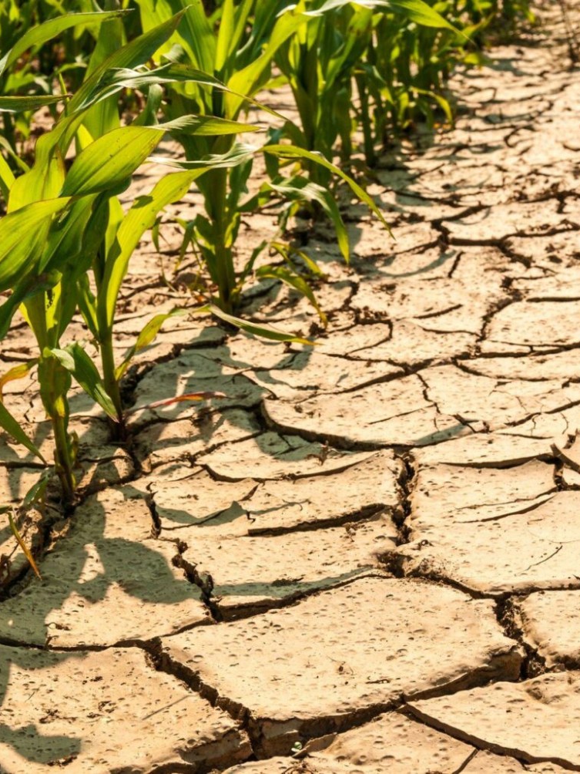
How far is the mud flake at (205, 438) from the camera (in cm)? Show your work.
Edges: (137, 452), (257, 420)
Actual size ≈ 23.2 cm
Size in the image = √((257 − 137)² + (452 − 420)²) = 124 px
Focal length ≈ 1290 px
Distance = focal length × actual size ÷ size in the image = 1290 × 23.2 ÷ 124 = 241.4 cm
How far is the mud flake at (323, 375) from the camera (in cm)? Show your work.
Edges: (244, 374), (402, 370)
Actual size ≈ 31.7 cm
Size in the image = √((402 − 244)² + (374 − 370)²) = 158 px
Distance = focal length × actual size ÷ size in the image = 1290 × 31.7 ÷ 158 = 258.8 cm
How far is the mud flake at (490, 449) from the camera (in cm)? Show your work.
Edges: (411, 450), (553, 449)
Actual size ≈ 24.6 cm
Size in the image = √((553 − 411)² + (450 − 449)²) = 142 px
Distance = focal length × actual size ÷ size in the image = 1290 × 24.6 ÷ 142 = 223.5 cm
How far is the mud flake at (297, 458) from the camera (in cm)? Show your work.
Edges: (201, 456), (374, 454)
Actual size ≈ 30.8 cm
Size in the image = √((374 − 201)² + (456 − 454)²) = 173 px
Distance = focal length × actual size ÷ size in the image = 1290 × 30.8 ÷ 173 = 229.7 cm
